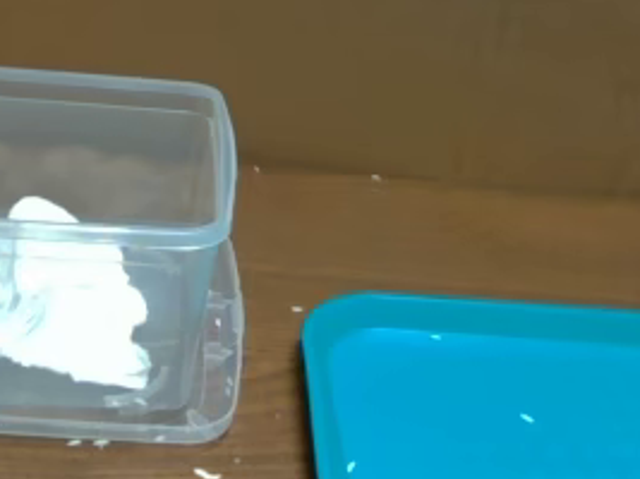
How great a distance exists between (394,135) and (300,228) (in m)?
0.133

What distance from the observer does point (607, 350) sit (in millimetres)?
455

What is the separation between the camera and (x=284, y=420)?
366mm

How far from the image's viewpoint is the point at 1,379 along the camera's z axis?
33.1 centimetres

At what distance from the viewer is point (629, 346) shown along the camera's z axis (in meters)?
0.460

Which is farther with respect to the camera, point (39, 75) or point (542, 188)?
point (542, 188)

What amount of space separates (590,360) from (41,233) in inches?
12.03

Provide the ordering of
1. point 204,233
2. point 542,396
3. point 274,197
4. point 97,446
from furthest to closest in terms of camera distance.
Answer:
point 274,197 > point 542,396 > point 97,446 > point 204,233

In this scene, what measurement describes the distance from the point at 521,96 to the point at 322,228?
7.70 inches

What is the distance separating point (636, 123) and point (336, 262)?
0.943 feet

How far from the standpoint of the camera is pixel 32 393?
33.2 centimetres

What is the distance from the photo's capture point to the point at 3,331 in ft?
1.028

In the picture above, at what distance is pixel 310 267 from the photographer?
497 mm

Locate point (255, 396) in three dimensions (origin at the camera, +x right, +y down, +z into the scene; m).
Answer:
(-0.032, 0.077, 0.377)

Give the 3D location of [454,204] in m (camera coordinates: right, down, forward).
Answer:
(0.099, -0.026, 0.609)

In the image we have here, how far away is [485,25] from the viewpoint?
23.22 inches

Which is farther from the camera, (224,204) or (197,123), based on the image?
(197,123)

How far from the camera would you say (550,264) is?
54.7 cm

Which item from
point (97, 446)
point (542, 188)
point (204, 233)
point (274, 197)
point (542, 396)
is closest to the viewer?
point (204, 233)

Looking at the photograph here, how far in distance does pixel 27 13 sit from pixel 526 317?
1.323ft

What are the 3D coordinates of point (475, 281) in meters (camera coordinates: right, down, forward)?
(0.097, 0.027, 0.512)

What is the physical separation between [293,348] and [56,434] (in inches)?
5.45
